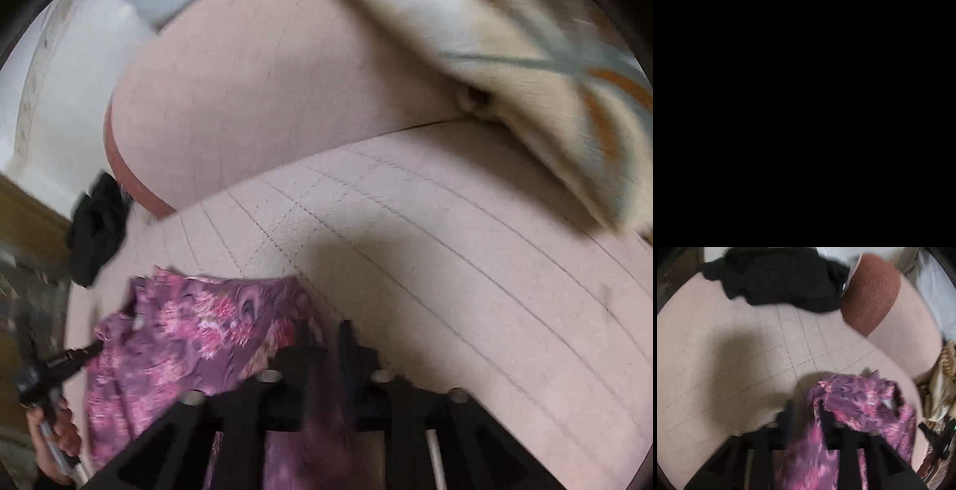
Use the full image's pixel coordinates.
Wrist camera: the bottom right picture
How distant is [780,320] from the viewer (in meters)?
0.158

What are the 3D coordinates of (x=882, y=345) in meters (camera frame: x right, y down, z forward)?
(0.226, -0.079, 0.277)

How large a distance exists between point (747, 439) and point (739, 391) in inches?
2.55

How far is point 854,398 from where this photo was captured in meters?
0.144

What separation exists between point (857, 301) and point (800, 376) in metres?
0.241

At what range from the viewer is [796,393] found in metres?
0.137

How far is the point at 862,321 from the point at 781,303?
0.207 meters

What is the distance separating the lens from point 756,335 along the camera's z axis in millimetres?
137

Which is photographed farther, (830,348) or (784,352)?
(830,348)

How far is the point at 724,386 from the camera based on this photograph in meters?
0.105

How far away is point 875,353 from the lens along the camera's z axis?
0.224 metres

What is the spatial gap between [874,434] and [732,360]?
0.158 metres

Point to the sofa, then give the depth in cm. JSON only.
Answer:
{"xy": [731, 358], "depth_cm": 11.7}

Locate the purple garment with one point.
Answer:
[862, 402]

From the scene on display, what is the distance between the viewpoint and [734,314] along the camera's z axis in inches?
5.25

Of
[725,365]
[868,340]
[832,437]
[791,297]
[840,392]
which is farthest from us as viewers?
[868,340]

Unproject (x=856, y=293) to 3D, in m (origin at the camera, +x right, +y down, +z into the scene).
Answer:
(0.126, -0.197, 0.216)

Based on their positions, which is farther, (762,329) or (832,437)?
(762,329)

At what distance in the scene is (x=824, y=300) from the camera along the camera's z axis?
7.47 inches
